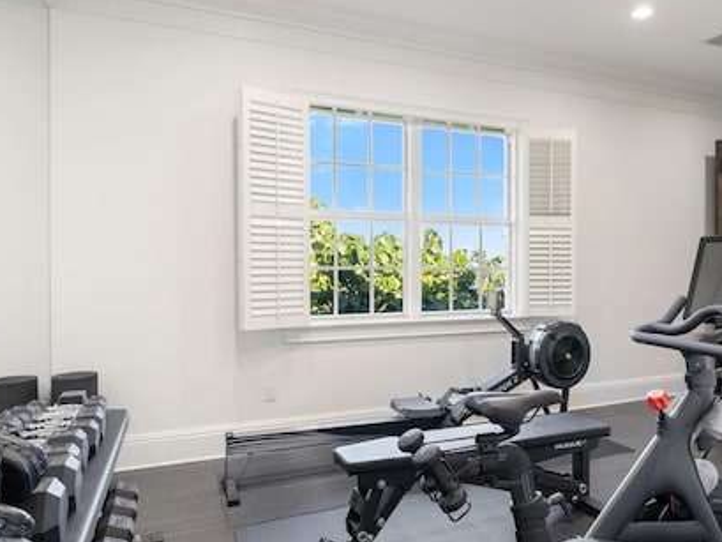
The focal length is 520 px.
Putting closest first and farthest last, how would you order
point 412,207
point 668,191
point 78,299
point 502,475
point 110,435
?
point 502,475, point 110,435, point 78,299, point 412,207, point 668,191

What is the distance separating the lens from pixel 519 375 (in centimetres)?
345

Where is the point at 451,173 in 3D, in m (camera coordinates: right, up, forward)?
(0.80, 0.85, 4.46)

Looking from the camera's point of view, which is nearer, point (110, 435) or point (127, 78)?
point (110, 435)

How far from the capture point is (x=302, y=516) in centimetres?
281

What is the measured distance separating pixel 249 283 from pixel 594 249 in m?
3.24

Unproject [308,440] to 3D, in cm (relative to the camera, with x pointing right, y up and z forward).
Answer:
(-35, -115, 355)

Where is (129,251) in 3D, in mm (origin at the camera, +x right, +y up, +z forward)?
(-1519, 129, 3575)

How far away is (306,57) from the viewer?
3953 mm

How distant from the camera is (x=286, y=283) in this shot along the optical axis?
3.72 metres

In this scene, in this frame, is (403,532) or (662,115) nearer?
(403,532)

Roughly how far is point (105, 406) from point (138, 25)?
2.50 m

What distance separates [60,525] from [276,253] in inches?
91.3

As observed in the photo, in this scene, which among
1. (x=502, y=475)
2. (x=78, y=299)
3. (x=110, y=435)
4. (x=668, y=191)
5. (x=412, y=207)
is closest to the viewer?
(x=502, y=475)

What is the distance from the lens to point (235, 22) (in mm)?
3772

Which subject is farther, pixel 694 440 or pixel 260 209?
pixel 260 209

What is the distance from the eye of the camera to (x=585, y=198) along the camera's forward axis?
4770 millimetres

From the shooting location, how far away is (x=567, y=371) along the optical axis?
131 inches

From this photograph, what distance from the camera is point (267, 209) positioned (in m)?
3.67

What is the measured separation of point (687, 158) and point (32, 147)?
5.70 meters

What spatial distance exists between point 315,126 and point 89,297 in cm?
201

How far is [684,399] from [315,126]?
3.26 meters

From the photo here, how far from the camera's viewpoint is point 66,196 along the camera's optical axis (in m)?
3.48
